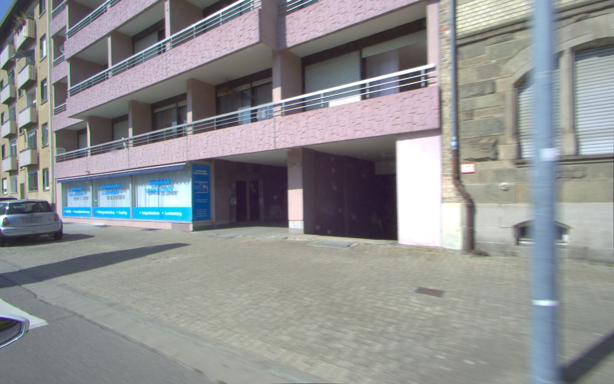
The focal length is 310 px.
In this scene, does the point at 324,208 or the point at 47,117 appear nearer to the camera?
the point at 324,208

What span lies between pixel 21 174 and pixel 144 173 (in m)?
18.6

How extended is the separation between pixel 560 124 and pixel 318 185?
9084 millimetres

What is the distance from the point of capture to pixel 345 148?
417 inches

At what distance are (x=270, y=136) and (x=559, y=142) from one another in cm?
802

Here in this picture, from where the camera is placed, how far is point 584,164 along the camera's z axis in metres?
5.54

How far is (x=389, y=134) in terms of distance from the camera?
7463 millimetres

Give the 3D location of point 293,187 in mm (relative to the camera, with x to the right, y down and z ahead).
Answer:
(-458, -346, 10423)

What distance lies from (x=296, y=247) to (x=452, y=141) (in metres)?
4.29

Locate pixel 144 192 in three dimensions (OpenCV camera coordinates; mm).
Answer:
(-7332, -252, 14132)

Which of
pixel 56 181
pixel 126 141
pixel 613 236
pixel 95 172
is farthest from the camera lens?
pixel 56 181

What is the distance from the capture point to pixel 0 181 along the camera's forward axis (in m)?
30.5

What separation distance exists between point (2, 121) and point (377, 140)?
36137 mm

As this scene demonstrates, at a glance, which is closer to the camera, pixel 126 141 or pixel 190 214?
pixel 190 214

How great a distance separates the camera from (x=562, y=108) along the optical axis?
2.15 m

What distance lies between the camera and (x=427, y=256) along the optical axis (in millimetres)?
6377

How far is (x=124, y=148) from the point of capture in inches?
627

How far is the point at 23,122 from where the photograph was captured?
22757mm

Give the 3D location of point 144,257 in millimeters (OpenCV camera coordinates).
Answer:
(-3958, 1398, 7626)

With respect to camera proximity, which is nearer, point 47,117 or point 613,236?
point 613,236

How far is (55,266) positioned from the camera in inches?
279

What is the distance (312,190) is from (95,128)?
13.6 metres

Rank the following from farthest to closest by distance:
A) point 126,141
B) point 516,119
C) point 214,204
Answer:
point 126,141 → point 214,204 → point 516,119
